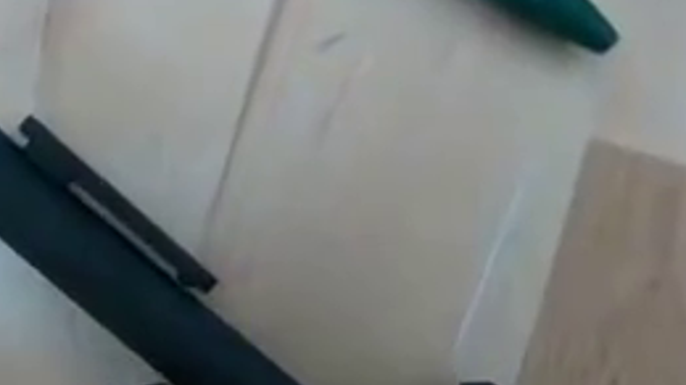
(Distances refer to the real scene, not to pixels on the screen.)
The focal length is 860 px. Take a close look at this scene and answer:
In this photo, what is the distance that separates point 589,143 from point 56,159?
2.13 inches

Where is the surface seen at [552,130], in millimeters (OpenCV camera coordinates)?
(21, -6, 91)

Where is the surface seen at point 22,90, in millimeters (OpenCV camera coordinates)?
(-32, -10, 84)

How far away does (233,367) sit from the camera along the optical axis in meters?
0.09

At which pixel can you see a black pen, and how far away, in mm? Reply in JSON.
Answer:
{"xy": [151, 304], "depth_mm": 85}

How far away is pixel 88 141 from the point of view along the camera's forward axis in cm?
8.5

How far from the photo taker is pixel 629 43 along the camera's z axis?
92mm

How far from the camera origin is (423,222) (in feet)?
0.29

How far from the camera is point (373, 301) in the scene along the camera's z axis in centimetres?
8.9

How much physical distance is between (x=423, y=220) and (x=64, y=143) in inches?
1.47

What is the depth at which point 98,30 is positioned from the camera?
3.36 inches

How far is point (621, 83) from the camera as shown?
0.301 ft

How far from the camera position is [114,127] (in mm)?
86
